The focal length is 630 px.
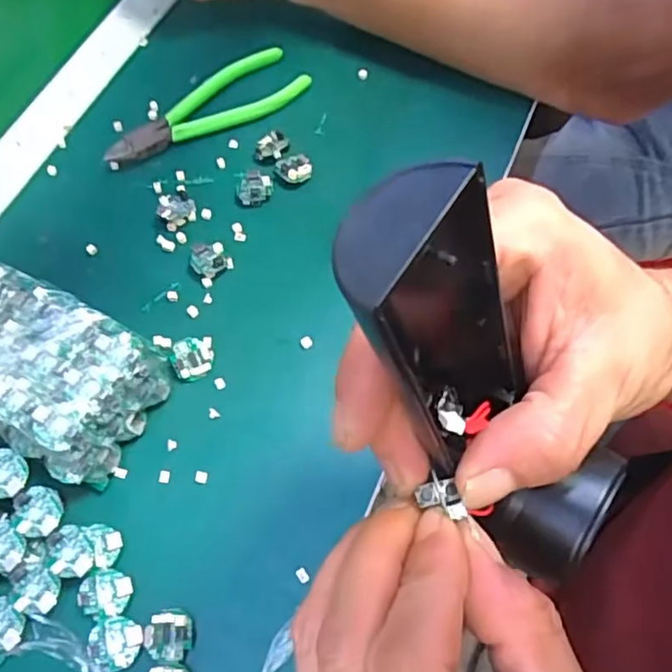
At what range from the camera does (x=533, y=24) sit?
16.38 inches

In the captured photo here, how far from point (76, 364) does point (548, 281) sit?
23.8cm

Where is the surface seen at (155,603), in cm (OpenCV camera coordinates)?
(-8.9, 13.2, 29.8)

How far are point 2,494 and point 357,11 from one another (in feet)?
1.301

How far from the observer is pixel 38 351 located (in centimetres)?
31.8

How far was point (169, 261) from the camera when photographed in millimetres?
397

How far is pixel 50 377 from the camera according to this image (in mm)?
311

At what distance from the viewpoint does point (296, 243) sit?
405mm

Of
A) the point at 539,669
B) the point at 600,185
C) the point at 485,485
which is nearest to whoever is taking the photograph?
the point at 539,669

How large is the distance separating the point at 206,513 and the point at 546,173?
1.507 ft

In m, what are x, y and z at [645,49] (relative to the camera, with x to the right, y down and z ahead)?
(0.190, -0.176, 0.406)

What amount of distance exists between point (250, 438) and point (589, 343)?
0.681 feet

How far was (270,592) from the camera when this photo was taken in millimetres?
306

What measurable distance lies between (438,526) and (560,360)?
60 mm

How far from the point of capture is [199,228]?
408 millimetres

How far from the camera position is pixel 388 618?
0.496 feet

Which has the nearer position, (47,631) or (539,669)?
(539,669)

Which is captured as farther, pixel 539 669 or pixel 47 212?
pixel 47 212

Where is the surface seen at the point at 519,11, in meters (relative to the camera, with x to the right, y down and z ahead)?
(0.116, -0.206, 0.419)

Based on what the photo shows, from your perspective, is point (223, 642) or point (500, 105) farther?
point (500, 105)

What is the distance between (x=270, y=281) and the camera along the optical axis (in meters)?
0.390

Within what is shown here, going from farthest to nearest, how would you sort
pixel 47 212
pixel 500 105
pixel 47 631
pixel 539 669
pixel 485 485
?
pixel 500 105
pixel 47 212
pixel 47 631
pixel 485 485
pixel 539 669

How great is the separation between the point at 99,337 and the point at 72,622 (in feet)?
0.466
